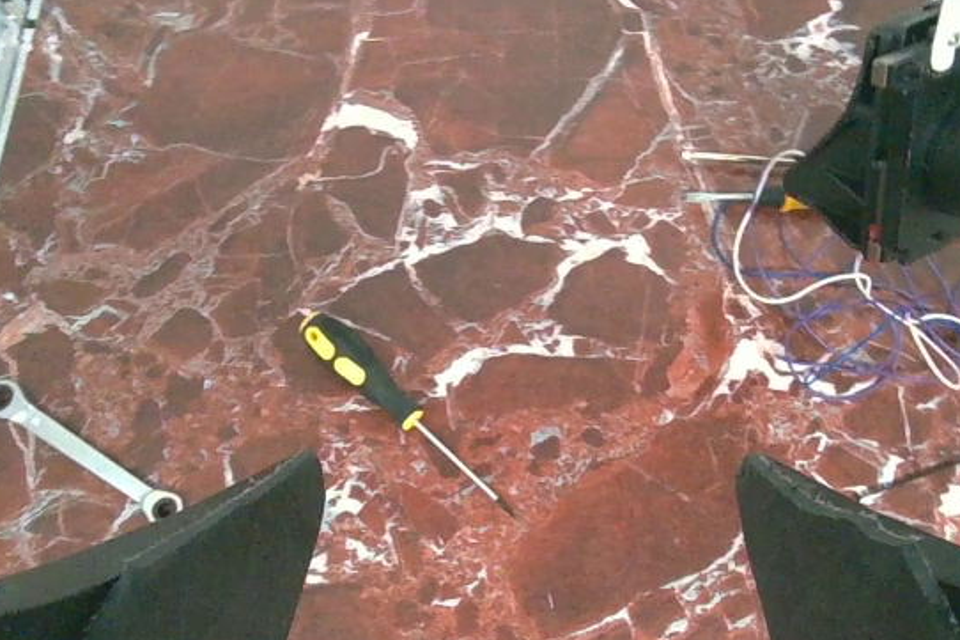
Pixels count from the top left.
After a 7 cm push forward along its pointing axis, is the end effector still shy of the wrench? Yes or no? yes
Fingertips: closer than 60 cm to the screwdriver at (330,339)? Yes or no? yes
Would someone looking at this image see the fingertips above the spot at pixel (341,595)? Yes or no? Yes.
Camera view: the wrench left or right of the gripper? Left, that's it.
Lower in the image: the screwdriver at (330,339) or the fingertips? In the image, the fingertips appear lower than the screwdriver at (330,339).
